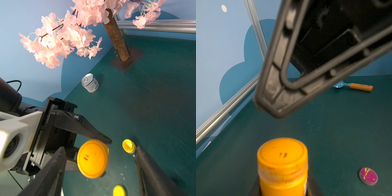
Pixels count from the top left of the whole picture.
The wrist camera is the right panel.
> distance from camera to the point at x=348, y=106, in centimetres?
Around 44.6 centimetres.
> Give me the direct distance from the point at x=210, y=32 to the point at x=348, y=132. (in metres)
~0.619 metres
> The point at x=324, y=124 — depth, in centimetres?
40.0 centimetres or so.
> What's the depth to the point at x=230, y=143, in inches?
15.9 inches, roughly.
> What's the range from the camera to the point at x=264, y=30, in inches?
Looks like 25.6 inches.
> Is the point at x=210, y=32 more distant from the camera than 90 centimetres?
no
